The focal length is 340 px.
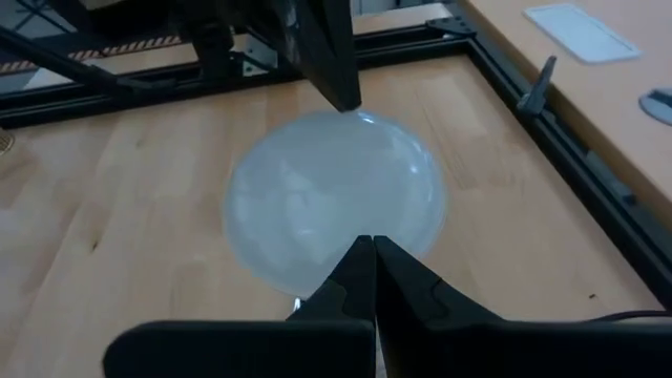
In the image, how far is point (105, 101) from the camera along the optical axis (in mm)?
485

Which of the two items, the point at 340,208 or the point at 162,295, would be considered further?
the point at 162,295

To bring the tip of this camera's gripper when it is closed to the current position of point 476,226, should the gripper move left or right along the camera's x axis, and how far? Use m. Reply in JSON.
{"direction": "right", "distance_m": 0.115}

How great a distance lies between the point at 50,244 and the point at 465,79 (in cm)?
52.8

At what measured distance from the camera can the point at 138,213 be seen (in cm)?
36.3

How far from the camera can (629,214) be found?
28.8 cm

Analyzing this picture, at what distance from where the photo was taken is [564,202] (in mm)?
322

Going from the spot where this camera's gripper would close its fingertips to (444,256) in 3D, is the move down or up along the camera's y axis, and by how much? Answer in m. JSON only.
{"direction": "down", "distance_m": 0.039}

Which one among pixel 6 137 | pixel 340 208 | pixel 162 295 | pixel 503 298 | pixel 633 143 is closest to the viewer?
pixel 340 208

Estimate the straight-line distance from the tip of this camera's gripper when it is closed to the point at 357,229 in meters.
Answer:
0.018

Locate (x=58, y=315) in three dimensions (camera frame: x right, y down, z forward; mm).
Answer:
(-244, 108, 294)

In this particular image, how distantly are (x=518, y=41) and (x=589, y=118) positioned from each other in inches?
7.62

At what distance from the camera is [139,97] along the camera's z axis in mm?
487

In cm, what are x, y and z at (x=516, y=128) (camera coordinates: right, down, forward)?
(20.5, -7.2, 39.6)

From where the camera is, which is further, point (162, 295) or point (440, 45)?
point (440, 45)

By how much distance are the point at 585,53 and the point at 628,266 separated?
350 millimetres

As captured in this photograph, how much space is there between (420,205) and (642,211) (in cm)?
28.5

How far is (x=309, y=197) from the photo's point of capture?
0.135 meters

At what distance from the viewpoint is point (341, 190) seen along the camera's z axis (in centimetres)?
13.5

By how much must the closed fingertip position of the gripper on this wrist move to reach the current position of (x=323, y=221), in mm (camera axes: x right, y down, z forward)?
(-16, -7, 21)

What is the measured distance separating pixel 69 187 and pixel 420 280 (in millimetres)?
470

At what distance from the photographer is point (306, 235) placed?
0.130 m

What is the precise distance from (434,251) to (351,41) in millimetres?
205

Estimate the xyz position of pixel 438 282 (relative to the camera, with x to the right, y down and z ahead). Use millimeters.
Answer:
(21, 20, 74)

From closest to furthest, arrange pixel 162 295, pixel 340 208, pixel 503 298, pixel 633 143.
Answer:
pixel 340 208 → pixel 503 298 → pixel 162 295 → pixel 633 143

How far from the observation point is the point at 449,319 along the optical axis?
58 mm

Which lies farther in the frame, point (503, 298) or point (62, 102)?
point (62, 102)
